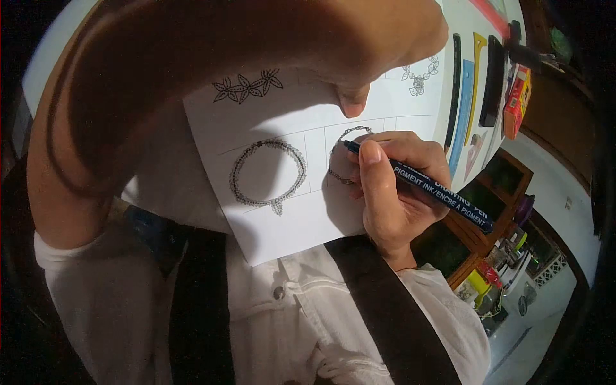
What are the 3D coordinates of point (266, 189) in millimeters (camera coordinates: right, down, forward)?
(-30, -1, 153)

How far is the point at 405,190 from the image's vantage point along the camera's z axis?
13.4 cm

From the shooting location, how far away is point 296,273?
0.644 feet

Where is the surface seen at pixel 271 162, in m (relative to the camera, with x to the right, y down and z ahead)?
(-0.023, -0.020, 0.141)

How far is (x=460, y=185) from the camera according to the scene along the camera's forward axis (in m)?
0.295

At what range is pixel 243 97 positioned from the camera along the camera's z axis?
0.106 m

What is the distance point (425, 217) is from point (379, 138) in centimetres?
6.9

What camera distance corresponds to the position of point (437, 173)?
0.107 meters

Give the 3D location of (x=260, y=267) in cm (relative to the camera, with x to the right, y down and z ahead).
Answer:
(-4.7, 8.4, 20.0)

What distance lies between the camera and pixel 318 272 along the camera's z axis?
0.685 feet

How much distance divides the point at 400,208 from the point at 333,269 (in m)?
0.117

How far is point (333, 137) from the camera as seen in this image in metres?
0.148

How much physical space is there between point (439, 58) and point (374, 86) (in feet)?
0.286

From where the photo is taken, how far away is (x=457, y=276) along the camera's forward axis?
56.0 cm

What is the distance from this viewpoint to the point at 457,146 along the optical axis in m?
0.217

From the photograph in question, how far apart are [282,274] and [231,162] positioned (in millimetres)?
144
